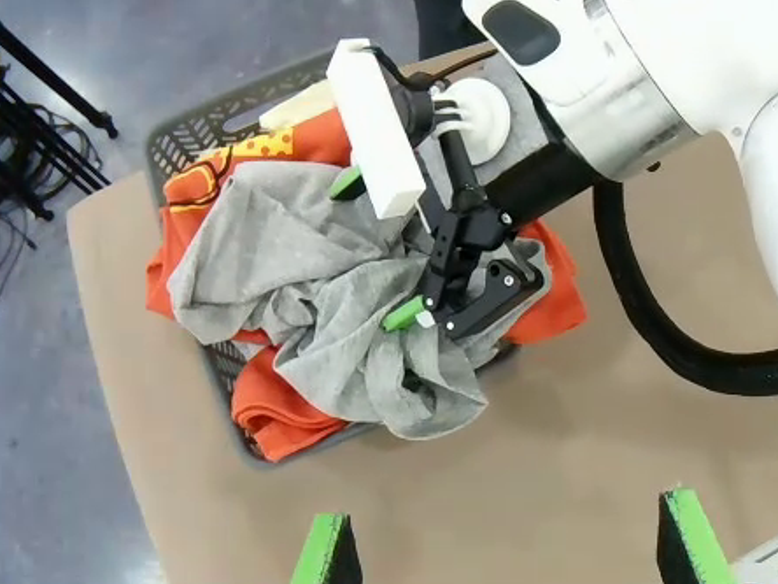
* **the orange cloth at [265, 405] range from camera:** 16.2 inches.
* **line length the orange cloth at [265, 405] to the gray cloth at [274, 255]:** 4.0 inches.
